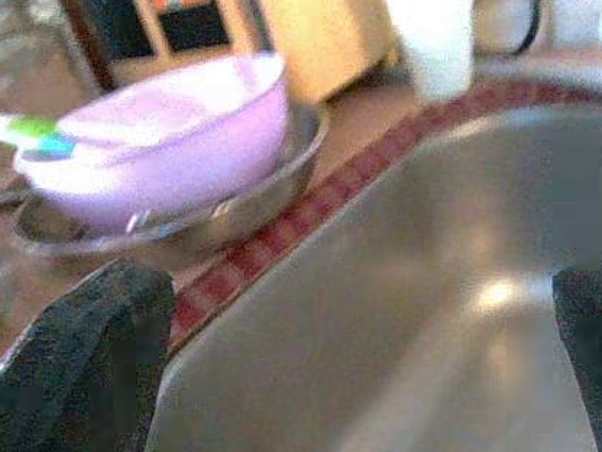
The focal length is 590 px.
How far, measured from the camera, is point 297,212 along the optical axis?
11.88 inches

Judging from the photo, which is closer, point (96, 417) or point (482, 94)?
point (96, 417)

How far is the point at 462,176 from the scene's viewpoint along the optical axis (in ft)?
1.198

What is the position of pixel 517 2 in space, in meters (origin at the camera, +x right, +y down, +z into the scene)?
(0.150, -0.155, 0.401)

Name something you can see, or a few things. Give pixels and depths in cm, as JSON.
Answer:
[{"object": "purple bowl", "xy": [170, 139], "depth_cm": 24.8}, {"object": "white-green spoon", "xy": [34, 131], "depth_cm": 30.9}]

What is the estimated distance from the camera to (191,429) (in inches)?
9.32

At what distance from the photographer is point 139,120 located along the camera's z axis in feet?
1.158

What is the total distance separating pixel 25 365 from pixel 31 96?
1.327 feet

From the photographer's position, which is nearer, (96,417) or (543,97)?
(96,417)

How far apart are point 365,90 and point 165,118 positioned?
0.153 meters

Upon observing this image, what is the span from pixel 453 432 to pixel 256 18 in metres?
0.276

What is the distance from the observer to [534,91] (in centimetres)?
35.3

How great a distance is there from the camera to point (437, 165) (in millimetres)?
360

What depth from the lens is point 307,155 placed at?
275 mm

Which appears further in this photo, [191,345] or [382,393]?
[382,393]

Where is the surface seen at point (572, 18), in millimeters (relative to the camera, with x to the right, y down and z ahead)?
(185, -142, 393)

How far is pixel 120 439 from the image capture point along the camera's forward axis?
76 mm

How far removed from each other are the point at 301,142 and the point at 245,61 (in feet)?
0.206
